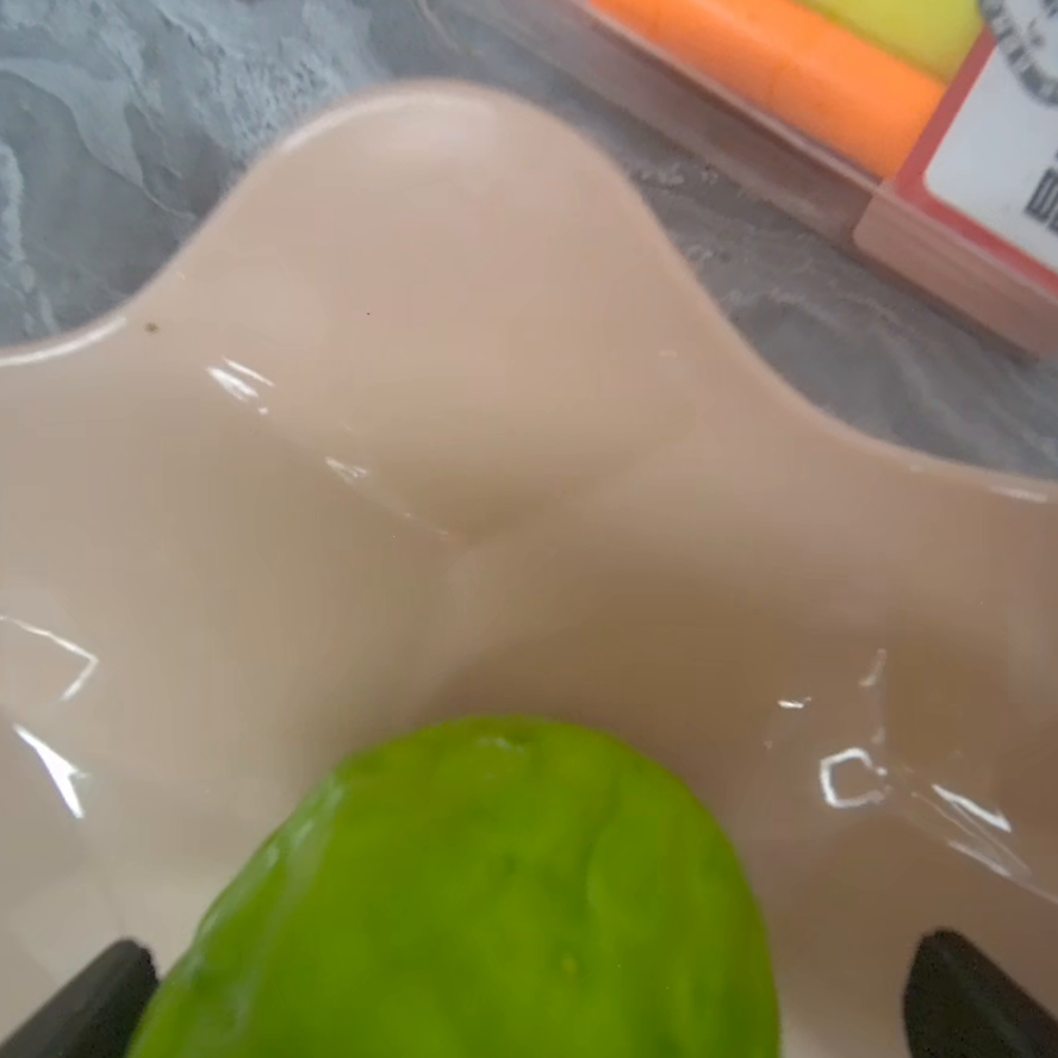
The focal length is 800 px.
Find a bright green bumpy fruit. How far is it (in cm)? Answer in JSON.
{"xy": [458, 1050], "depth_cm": 6.3}
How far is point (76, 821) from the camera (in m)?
0.12
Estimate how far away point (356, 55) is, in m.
0.15
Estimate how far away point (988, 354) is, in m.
0.14
